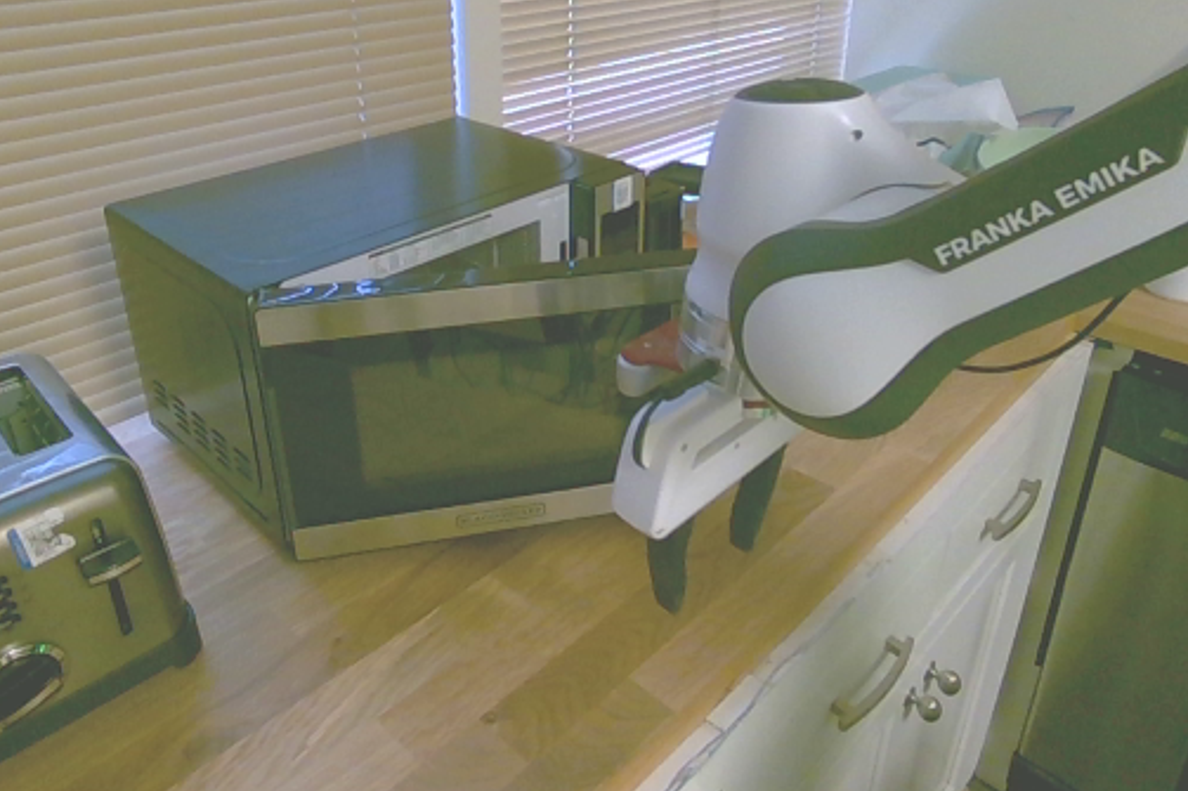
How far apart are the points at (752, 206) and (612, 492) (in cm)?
18.6
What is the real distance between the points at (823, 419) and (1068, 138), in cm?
14.8
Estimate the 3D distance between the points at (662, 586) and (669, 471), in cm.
13.5
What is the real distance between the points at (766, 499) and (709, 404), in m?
0.16
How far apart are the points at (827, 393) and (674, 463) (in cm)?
14.4
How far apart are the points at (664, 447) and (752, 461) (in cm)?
10.6
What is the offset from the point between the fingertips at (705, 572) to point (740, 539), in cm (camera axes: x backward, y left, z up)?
-2.2, -2.9, 1.7
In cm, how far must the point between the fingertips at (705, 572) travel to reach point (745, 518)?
4.8
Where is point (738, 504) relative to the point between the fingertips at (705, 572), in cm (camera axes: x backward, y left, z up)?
-1.4, -2.6, 4.5
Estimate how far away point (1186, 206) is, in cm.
31.6
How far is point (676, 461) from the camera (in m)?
0.52
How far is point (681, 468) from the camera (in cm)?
53.0
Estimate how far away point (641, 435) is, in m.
0.52
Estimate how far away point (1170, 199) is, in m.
0.32
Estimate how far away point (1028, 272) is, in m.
0.35
